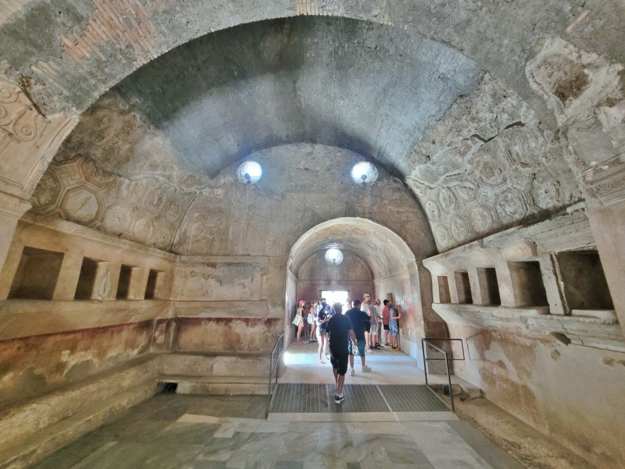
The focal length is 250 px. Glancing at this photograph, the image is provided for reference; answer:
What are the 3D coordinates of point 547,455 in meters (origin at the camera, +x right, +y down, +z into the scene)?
(3.15, 2.96, 3.31)

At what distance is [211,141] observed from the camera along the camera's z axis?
220 inches

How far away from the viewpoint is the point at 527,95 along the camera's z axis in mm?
2588

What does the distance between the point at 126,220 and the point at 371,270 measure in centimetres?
945

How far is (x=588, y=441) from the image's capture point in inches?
122

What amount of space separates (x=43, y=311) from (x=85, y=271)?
1.26 meters

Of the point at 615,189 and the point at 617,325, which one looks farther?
the point at 617,325

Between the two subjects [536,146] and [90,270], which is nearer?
[536,146]

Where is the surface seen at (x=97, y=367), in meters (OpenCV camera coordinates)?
(-3.93, 2.45, 4.52)

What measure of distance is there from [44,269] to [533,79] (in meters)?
6.66

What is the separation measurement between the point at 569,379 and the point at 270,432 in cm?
419

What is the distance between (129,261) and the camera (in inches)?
193

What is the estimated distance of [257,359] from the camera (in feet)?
17.6

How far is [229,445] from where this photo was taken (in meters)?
3.29

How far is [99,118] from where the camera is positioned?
3672 mm

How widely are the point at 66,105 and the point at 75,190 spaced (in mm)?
1657

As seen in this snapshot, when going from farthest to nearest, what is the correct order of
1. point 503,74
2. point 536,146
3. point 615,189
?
point 536,146 > point 503,74 > point 615,189

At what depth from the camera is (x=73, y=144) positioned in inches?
140

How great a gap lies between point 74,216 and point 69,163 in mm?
788

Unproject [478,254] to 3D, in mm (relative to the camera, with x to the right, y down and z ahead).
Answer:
(3016, 360, 4473)

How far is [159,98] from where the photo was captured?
4.20m

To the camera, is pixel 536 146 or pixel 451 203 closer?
pixel 536 146

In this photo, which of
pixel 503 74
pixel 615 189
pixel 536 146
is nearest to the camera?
pixel 615 189
